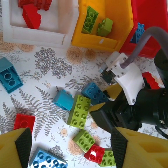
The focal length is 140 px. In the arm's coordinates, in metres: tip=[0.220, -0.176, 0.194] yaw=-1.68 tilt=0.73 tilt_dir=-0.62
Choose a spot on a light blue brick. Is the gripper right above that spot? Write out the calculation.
Light blue brick: at (47, 160)
Where the gripper would land: (34, 118)
Error right in the picture ≈ 0.026 m
Error up in the picture ≈ -0.074 m
Picture right, in the arm's axes = (cos(yaw), sin(yaw)) = (cos(-1.68), sin(-1.68)) = (-0.109, -0.994)
Picture up, in the arm's axes = (-sin(yaw), cos(yaw)) = (0.994, -0.109)
Move = error right * picture right + error up * picture up = 0.026 * (-0.109, -0.994) + (-0.074) * (0.994, -0.109) = (-0.076, -0.018) m
New position = tip + move = (0.220, -0.176) + (-0.076, -0.018) = (0.144, -0.194) m
Distance to move = sqrt((-0.076)^2 + (-0.018)^2) = 0.078 m
Lined up (within 0.02 m)? 0.078 >= 0.02, so no
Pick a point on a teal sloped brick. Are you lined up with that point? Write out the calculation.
Teal sloped brick: at (6, 74)
Where the gripper would land: (34, 118)
Error right in the picture ≈ -0.048 m
Error up in the picture ≈ 0.073 m
Picture right, in the arm's axes = (cos(yaw), sin(yaw)) = (cos(-1.68), sin(-1.68)) = (-0.109, -0.994)
Picture up, in the arm's axes = (-sin(yaw), cos(yaw)) = (0.994, -0.109)
Move = error right * picture right + error up * picture up = -0.048 * (-0.109, -0.994) + 0.073 * (0.994, -0.109) = (0.078, 0.040) m
New position = tip + move = (0.220, -0.176) + (0.078, 0.040) = (0.298, -0.136) m
Distance to move = sqrt(0.078^2 + 0.040^2) = 0.088 m
Lined up (within 0.02 m)? 0.088 >= 0.02, so no
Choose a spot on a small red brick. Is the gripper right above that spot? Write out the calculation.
Small red brick: at (94, 153)
Where the gripper would land: (34, 118)
Error right in the picture ≈ 0.124 m
Error up in the picture ≈ -0.075 m
Picture right, in the arm's axes = (cos(yaw), sin(yaw)) = (cos(-1.68), sin(-1.68)) = (-0.109, -0.994)
Picture up, in the arm's axes = (-sin(yaw), cos(yaw)) = (0.994, -0.109)
Move = error right * picture right + error up * picture up = 0.124 * (-0.109, -0.994) + (-0.075) * (0.994, -0.109) = (-0.088, -0.115) m
New position = tip + move = (0.220, -0.176) + (-0.088, -0.115) = (0.132, -0.291) m
Distance to move = sqrt((-0.088)^2 + (-0.115)^2) = 0.145 m
Lined up (within 0.02 m)? 0.145 >= 0.02, so no
